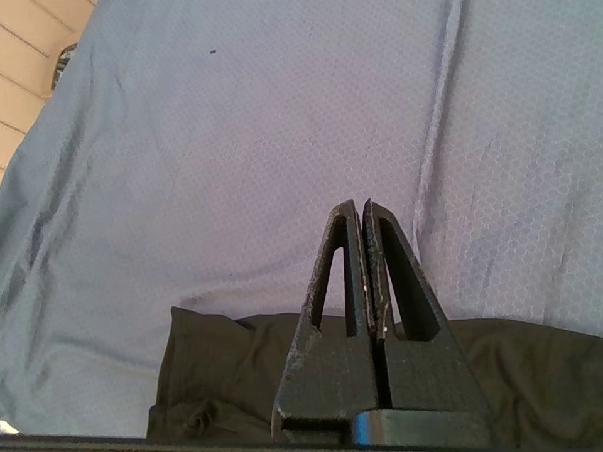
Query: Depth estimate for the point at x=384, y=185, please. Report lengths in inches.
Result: That's 14.6 in.
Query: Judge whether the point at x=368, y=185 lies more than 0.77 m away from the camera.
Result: no
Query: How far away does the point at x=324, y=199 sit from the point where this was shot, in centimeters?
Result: Its depth is about 39.6 cm.
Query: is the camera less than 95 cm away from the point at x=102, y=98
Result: yes
